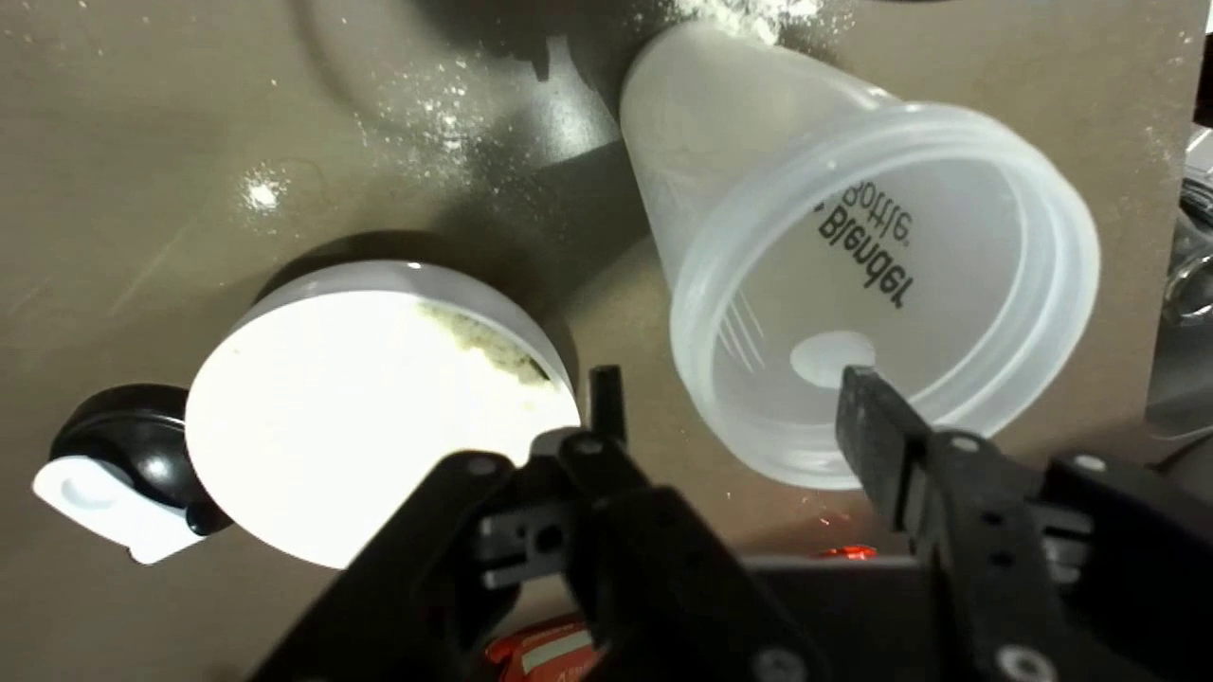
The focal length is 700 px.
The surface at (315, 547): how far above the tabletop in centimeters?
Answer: roughly 6.5 cm
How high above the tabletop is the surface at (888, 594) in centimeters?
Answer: roughly 25.0 cm
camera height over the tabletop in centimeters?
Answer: roughly 30.0 cm
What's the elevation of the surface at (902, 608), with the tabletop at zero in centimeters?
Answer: roughly 25.2 cm
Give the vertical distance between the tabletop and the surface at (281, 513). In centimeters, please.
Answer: roughly 6.6 cm
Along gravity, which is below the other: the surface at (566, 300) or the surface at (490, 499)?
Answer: the surface at (566, 300)
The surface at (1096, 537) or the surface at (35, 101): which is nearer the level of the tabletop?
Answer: the surface at (35, 101)
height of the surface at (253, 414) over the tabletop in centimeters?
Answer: roughly 6.6 cm
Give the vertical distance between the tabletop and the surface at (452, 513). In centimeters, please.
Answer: roughly 22.7 cm
